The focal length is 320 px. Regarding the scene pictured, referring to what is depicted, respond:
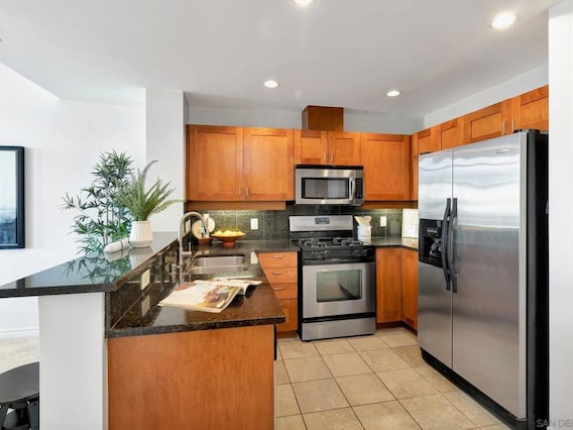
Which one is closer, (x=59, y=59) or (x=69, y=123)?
(x=59, y=59)

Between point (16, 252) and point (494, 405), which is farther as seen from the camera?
point (16, 252)

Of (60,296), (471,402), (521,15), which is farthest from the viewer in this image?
(471,402)

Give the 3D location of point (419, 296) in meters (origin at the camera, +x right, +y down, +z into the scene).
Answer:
(1.14, 0.70, 2.76)

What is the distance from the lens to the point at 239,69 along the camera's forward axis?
2.57m

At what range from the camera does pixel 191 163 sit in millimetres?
3301

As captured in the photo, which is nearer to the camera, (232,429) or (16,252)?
(232,429)

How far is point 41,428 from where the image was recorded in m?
1.10

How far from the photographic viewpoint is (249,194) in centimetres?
343

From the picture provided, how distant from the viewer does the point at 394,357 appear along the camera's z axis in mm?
2828

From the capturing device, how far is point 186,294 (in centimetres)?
158

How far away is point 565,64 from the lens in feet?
5.53

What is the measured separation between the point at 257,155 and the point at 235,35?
146 cm

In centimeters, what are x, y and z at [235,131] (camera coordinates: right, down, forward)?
(-53, -88, 339)

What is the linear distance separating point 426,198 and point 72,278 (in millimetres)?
2430

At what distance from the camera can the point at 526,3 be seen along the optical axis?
1.71 meters

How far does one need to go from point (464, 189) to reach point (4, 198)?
4104 millimetres

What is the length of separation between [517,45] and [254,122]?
248cm

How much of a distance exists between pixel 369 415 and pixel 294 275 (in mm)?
1412

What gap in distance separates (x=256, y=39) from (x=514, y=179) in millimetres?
1804

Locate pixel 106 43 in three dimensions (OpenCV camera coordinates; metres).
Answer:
(-1.21, -1.15, 2.16)

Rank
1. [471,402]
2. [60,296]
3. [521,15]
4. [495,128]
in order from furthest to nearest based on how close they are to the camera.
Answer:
1. [495,128]
2. [471,402]
3. [521,15]
4. [60,296]

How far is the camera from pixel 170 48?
7.33 ft
